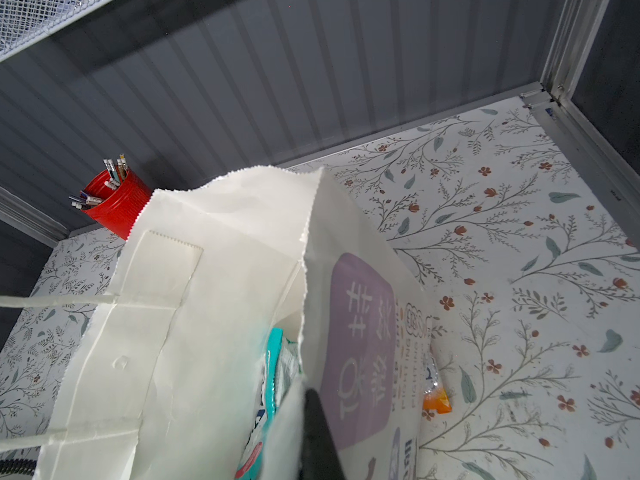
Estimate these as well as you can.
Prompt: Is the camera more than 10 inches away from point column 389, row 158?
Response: Yes.

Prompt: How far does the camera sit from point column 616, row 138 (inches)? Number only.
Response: 18.3

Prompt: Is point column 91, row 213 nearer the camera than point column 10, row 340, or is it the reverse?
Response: point column 91, row 213

